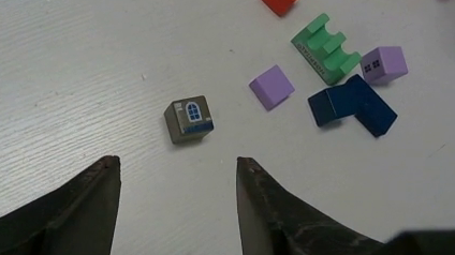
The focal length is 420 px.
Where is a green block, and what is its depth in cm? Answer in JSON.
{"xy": [320, 47], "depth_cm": 40.1}
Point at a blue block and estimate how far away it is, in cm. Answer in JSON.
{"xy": [336, 103], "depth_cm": 38.1}
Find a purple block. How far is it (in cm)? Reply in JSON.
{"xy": [272, 87], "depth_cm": 38.2}
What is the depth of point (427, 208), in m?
0.42
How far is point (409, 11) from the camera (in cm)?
48.6
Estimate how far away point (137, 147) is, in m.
0.34
